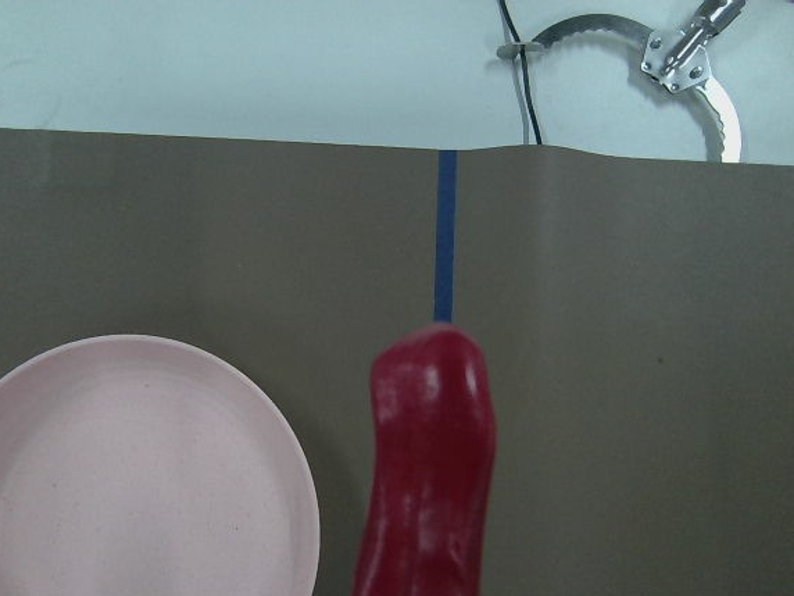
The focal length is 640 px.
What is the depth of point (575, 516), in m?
0.345
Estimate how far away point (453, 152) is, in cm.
37.4
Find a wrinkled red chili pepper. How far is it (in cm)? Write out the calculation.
Location: (418, 573)
Endpoints: (372, 493), (485, 502)
Size in the image = √((485 − 372)² + (502 − 493)²) = 113 px
Physical size ≈ 2.6 cm
Distance = focal length × physical size / size in the image = 640 × 2.6 / 113 = 14.7 cm
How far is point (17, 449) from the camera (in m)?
0.343
